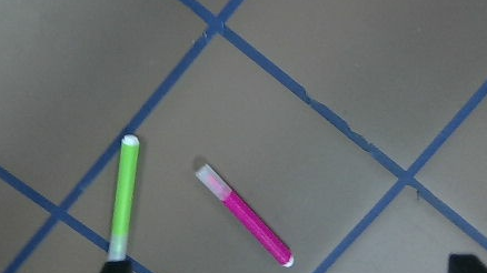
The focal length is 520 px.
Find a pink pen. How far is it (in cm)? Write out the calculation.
Position in the image: (244, 214)
Edge pixels: (200, 167), (293, 265)
Size in the image = sqrt((293 - 200)**2 + (265 - 167)**2) = 135 px
Physical size ~ 13.8 cm
Distance = focal length * physical size / size in the image = 520 * 13.8 / 135 = 53.2 cm
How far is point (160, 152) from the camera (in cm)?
49.2
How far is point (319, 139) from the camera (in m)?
0.495
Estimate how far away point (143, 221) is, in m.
0.505
